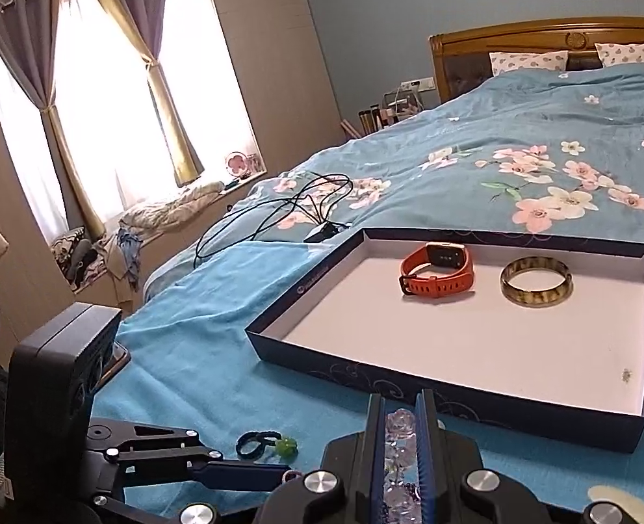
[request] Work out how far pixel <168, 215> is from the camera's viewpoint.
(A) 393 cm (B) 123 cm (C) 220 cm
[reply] (C) 220 cm
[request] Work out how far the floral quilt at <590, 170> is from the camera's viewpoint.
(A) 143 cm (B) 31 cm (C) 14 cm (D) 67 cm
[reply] (D) 67 cm
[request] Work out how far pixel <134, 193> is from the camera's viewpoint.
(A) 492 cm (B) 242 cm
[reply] (B) 242 cm
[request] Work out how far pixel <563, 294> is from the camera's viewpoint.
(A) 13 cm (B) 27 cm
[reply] (B) 27 cm
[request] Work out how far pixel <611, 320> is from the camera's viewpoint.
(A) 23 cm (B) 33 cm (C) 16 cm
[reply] (A) 23 cm
